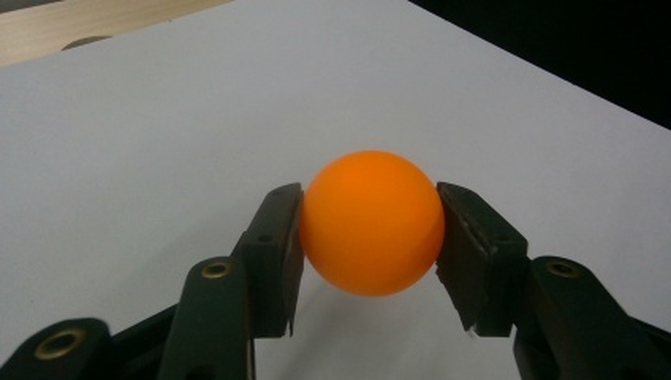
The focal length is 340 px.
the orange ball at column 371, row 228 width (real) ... 0.033 m
